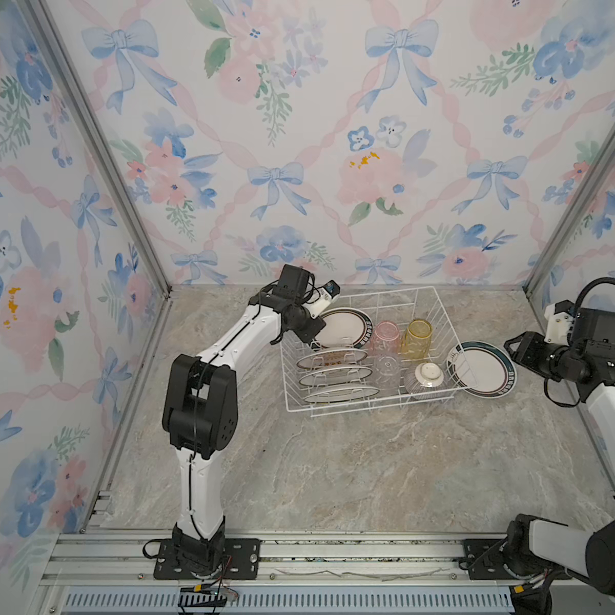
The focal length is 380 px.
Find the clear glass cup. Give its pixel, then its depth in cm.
(303, 435), 92.1 cm
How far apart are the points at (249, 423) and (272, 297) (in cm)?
37.6
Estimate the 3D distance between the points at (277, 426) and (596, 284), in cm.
71.8
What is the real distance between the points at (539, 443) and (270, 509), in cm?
64.4
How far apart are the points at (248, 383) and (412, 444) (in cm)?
44.3
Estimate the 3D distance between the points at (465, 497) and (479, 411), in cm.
22.1
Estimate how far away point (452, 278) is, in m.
1.250
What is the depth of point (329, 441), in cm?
91.3
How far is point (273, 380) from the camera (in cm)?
101.6
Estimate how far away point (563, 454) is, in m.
0.896
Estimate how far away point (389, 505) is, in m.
0.824
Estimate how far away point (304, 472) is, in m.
0.867
